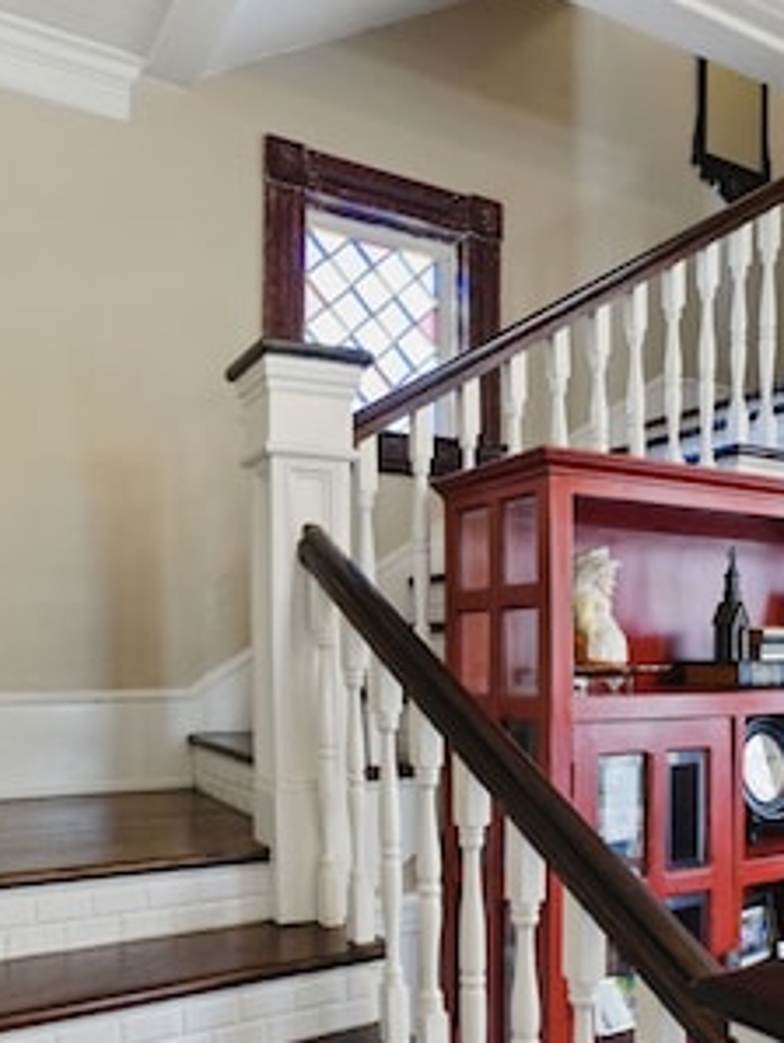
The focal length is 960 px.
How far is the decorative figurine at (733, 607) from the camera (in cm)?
216.3
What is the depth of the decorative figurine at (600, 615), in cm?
197.5
